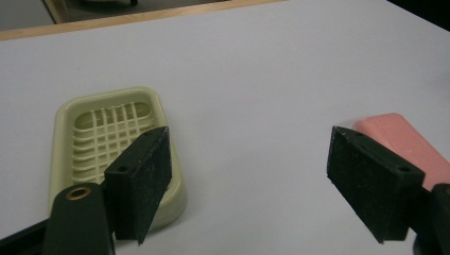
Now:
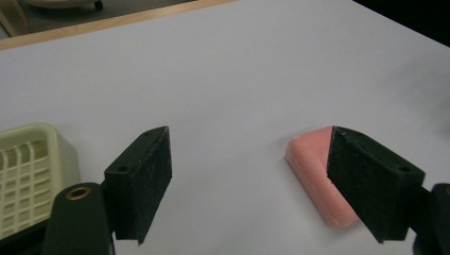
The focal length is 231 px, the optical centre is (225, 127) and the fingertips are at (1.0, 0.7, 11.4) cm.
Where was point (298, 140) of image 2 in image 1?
[364, 122]
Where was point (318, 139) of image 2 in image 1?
[383, 122]
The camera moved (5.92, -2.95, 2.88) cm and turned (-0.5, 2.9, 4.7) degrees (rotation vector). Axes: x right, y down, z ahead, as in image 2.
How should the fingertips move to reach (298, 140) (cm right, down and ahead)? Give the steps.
Same point in image 1: (364, 122)
Lens distortion: small
Corrected for the turn = (364, 122) rotated by (0.5, -2.9, -4.7) degrees = (348, 110)
Shift in x = 348 - 298 = 50 px
Pixels from centre = 348 - 225 = 123 px
Depth = (focal length · move right - pixels from centre · move ahead) / shift = (231 · 5.92 - 123 · 2.88) / 50 = (1367.52 - 354.24) / 50 = 1013.28 / 50 = 20.3 cm
Right of the camera = (x - centre x) · depth / focal length = (298 - 225) · 20.3 / 231 = 6.4 cm
Down from the camera = (y - centre y) · depth / focal length = (140 - 127) · 20.3 / 231 = 1.1 cm
From the fingertips = (right, down, depth) - fingertips = (6.4, 1.1, 20.3) - (1.0, 0.7, 11.4) = (5.4, 0.4, 8.9) cm
If I closed now, would that point be between the fingertips? no
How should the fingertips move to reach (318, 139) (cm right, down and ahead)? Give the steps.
Same point in image 1: (383, 122)
Lens distortion: small
Corrected for the turn = (383, 122) rotated by (0.5, -2.9, -4.7) degrees = (365, 108)
Shift in x = 365 - 318 = 47 px
Pixels from centre = 365 - 225 = 140 px
Depth = (focal length · move right - pixels from centre · move ahead) / shift = (231 · 5.92 - 140 · 2.88) / 47 = (1367.52 - 403.2) / 47 = 964.32 / 47 = 20.5 cm
Right of the camera = (x - centre x) · depth / focal length = (318 - 225) · 20.5 / 231 = 8.3 cm
Down from the camera = (y - centre y) · depth / focal length = (139 - 127) · 20.5 / 231 = 1.1 cm
From the fingertips = (right, down, depth) - fingertips = (8.3, 1.1, 20.5) - (1.0, 0.7, 11.4) = (7.3, 0.4, 9.1) cm
If I closed now, would that point be between the fingertips? no
